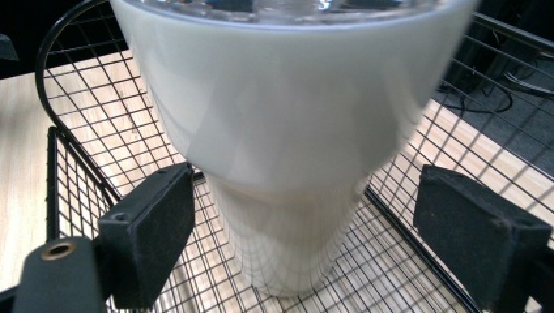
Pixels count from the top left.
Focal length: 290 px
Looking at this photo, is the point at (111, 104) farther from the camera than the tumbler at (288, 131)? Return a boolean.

True

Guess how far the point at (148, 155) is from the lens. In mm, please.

295 millimeters

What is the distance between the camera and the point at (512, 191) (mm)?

262 millimeters

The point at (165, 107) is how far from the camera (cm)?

7.3 centimeters

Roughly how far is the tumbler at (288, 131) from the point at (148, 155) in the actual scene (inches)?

10.6 inches

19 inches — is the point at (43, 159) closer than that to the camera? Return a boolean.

True

